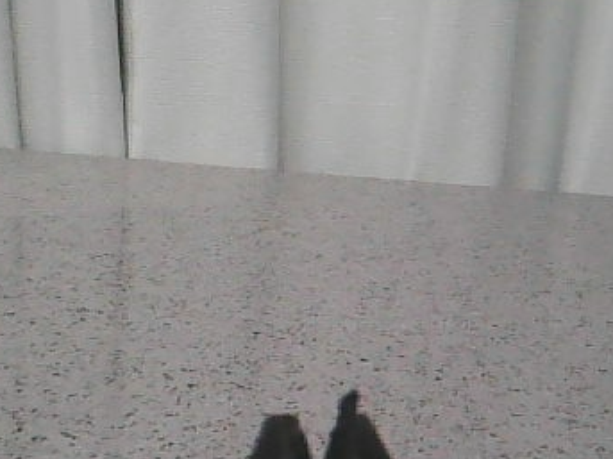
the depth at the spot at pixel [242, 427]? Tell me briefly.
The distance from the camera to the spot at pixel [242, 427] is 31.0 centimeters.
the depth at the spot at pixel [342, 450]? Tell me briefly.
The distance from the camera to the spot at pixel [342, 450] is 10.0 centimeters.
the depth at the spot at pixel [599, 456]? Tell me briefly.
The distance from the camera to the spot at pixel [599, 456] is 31.0 centimeters.
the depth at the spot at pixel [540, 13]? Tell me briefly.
The distance from the camera to the spot at pixel [540, 13] is 60.3 centimeters.
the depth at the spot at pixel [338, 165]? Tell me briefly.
The distance from the camera to the spot at pixel [338, 165] is 63.9 centimeters.
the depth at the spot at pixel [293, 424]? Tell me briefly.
The distance from the camera to the spot at pixel [293, 424] is 10.8 centimeters.
